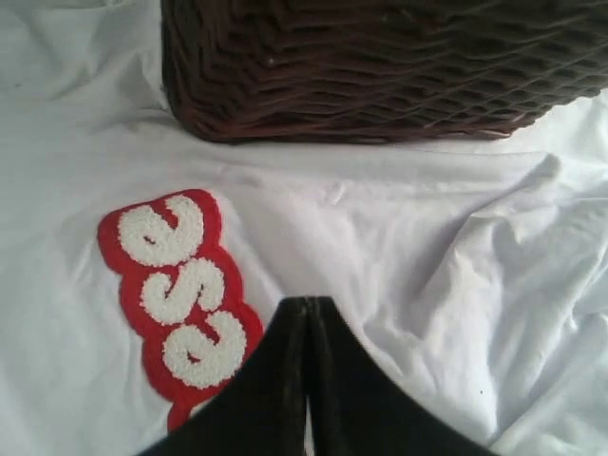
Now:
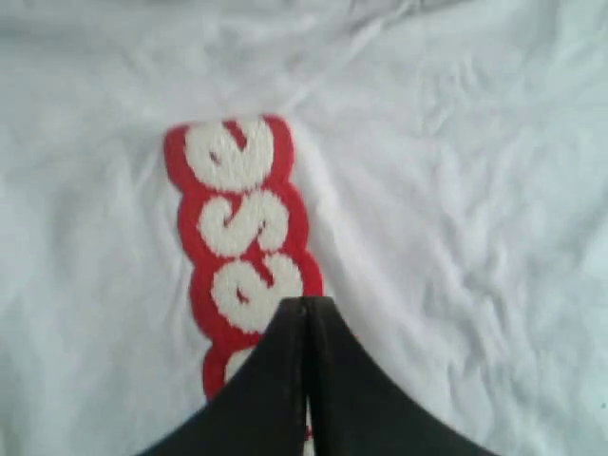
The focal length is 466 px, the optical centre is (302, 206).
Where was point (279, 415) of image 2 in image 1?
on the gripper
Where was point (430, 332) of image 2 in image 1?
hidden
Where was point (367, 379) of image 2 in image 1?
on the gripper
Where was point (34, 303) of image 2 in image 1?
out of view
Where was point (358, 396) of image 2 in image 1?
on the gripper
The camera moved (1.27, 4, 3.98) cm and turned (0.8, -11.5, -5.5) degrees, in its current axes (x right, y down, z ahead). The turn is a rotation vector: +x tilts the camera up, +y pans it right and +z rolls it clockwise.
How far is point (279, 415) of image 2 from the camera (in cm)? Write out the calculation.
Match in image 1: it moves with the camera, so can't triangulate
Depth by eye ≈ 6.8 cm
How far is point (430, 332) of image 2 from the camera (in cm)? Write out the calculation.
Match in image 1: hidden, so can't triangulate
Depth by eye ≈ 24.9 cm
